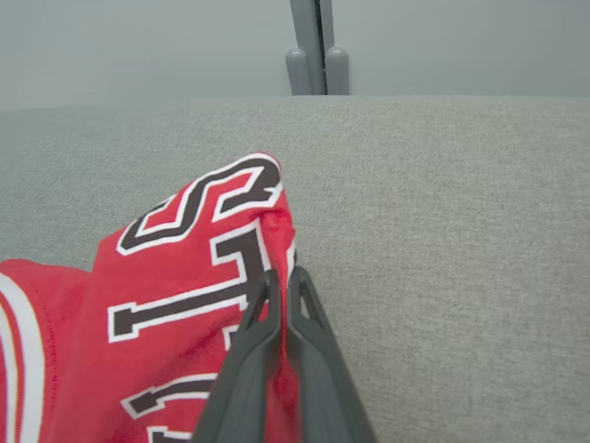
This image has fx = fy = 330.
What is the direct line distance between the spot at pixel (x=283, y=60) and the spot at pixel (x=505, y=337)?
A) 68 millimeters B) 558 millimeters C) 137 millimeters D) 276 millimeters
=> B
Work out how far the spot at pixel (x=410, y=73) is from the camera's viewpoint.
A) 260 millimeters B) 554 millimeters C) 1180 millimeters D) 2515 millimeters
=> B
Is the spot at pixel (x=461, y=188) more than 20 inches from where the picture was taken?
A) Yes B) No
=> B
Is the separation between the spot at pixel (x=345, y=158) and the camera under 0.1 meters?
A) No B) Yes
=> A
